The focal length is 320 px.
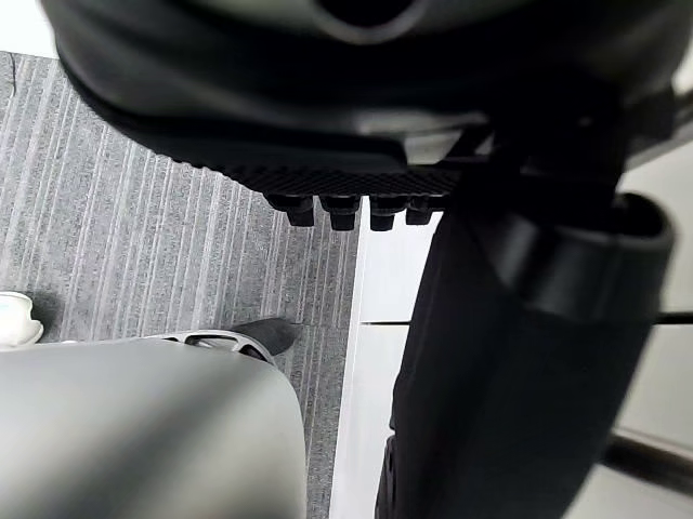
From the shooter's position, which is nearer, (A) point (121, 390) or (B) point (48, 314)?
(A) point (121, 390)

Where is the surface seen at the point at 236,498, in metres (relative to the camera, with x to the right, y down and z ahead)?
(-0.034, 0.061, 0.088)

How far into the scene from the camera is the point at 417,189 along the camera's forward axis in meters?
0.07

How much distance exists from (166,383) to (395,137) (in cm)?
10.8

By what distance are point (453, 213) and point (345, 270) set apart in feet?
1.88

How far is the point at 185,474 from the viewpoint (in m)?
0.09

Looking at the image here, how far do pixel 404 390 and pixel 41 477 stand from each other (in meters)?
0.12

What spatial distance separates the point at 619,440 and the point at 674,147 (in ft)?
0.26

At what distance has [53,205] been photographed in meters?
0.55

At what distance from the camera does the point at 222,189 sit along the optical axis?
0.60m

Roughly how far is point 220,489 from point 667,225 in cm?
11.5

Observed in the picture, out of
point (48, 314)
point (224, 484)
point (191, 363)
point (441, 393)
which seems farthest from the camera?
point (48, 314)

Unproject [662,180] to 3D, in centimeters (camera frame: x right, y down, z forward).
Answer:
(9.1, -2.9, 9.7)

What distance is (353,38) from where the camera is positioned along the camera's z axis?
41 millimetres

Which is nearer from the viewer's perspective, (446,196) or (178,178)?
(446,196)

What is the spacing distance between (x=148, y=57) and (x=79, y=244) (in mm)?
678

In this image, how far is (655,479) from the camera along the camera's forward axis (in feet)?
0.28

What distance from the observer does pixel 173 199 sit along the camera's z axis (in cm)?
58.5

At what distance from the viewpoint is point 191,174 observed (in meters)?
0.59

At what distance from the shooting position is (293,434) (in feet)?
0.39

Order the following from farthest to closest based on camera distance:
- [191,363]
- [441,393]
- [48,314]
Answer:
1. [48,314]
2. [191,363]
3. [441,393]

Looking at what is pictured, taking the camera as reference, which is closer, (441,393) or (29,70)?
(441,393)

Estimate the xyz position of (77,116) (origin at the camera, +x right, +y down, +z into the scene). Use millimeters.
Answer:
(-502, -281, 569)
